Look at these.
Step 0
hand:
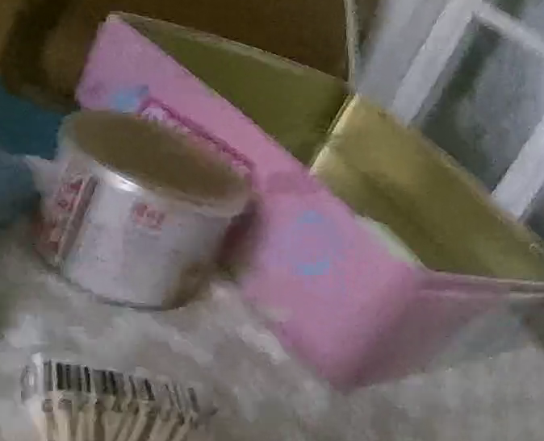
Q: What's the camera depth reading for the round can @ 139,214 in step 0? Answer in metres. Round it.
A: around 0.22 meters
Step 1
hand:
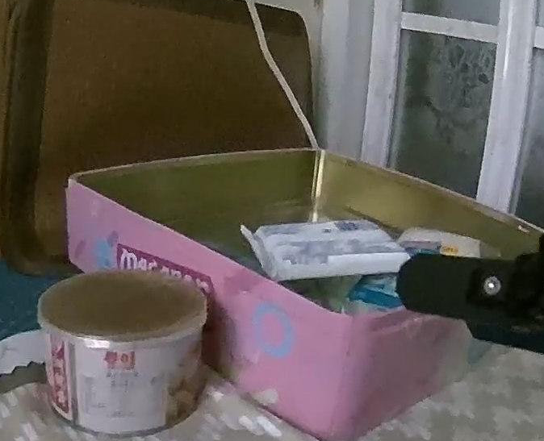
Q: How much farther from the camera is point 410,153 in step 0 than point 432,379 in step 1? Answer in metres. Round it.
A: 0.25 meters
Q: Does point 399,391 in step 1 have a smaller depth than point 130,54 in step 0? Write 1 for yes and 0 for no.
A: 1
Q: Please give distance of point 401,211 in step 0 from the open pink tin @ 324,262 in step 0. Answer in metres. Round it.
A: around 0.32 meters
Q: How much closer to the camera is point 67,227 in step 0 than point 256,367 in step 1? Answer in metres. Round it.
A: 0.08 meters
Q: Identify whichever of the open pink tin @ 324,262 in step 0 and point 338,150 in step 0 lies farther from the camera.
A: point 338,150 in step 0
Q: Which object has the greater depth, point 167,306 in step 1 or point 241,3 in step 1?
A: point 241,3 in step 1
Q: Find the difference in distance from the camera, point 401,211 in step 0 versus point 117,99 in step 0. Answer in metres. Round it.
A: around 0.19 meters
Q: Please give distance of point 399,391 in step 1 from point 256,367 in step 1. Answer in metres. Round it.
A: around 0.08 meters
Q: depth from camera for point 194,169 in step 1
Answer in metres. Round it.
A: around 0.56 meters
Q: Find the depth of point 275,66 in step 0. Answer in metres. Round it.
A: around 0.55 meters
